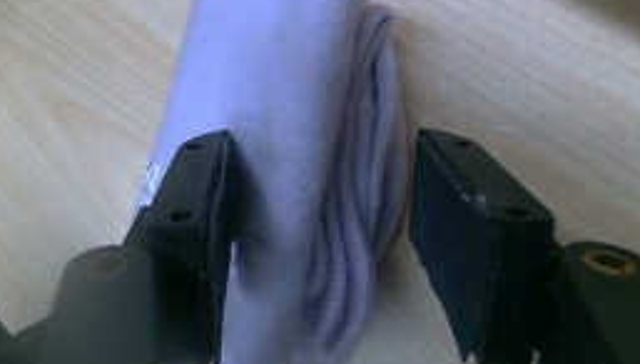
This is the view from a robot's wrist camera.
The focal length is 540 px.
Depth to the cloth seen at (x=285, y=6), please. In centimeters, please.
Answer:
9.9 cm
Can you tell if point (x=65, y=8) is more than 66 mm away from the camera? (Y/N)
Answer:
Y
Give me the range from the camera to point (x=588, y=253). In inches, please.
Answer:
2.8 in
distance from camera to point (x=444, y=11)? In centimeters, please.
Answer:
11.3 cm
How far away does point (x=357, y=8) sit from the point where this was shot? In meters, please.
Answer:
0.099 m
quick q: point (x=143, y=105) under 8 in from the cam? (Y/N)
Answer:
Y
